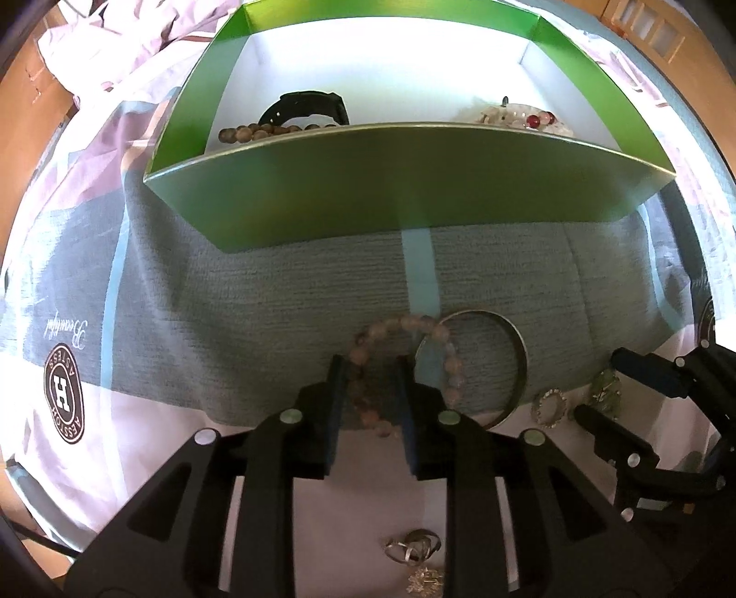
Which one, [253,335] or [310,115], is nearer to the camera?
[253,335]

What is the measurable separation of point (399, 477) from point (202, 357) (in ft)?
0.368

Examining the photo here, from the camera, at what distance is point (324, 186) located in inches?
3.80

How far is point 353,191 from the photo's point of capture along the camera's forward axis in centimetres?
10.3

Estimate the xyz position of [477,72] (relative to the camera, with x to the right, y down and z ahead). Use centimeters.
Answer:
(9.8, -19.9, 18.3)

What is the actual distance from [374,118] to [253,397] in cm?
18.0

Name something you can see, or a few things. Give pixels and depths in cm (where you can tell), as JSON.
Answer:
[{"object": "pink bead bracelet", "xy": [405, 324]}, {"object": "brown bead string", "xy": [258, 134]}, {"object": "thin metal bangle", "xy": [518, 354]}, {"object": "green box", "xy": [405, 184], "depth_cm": 10.2}, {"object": "black watch", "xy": [304, 106], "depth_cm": 15.1}]

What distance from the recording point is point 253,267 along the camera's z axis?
0.445 ft

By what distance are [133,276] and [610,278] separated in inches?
12.16

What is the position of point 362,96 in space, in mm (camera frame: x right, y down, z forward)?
(-4, -141, 168)

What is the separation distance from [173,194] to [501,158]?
12.1 centimetres

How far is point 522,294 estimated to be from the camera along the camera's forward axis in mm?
133

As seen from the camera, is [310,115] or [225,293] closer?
[225,293]

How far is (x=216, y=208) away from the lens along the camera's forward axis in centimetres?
9.6

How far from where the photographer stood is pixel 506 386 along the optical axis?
0.122 m

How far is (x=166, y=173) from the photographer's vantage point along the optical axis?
2.73 inches

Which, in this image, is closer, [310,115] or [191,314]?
[191,314]

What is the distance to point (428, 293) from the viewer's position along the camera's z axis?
0.437 feet
